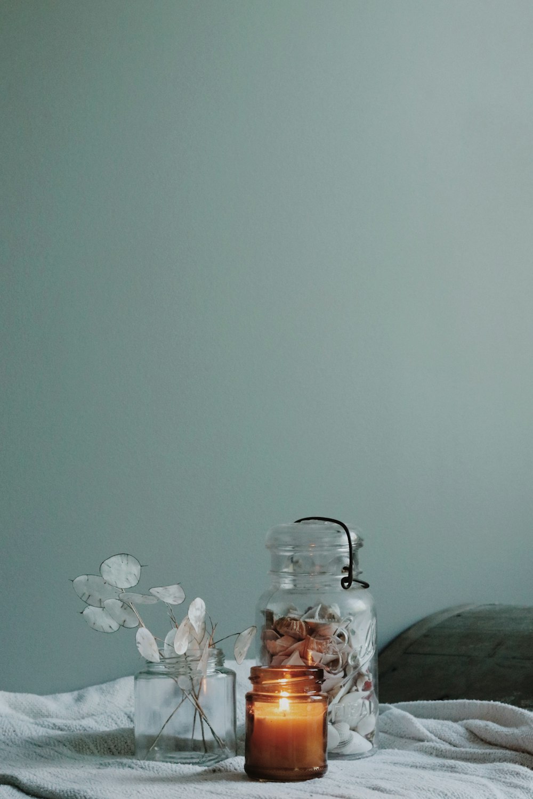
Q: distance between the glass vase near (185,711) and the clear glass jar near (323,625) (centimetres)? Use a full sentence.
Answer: The direct distance between the glass vase near (185,711) and the clear glass jar near (323,625) works out to 13.2cm.
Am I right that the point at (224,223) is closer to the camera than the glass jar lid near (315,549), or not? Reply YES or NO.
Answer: NO
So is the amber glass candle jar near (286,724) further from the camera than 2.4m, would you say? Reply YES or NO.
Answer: NO
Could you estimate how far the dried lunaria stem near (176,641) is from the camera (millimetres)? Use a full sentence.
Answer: From where the picture was taken, the dried lunaria stem near (176,641) is about 1041mm away.
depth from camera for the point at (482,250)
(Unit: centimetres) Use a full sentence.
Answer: Along the camera's viewing axis, the point at (482,250) is 164.6cm out.
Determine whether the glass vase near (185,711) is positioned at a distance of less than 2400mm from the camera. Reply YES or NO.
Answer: YES
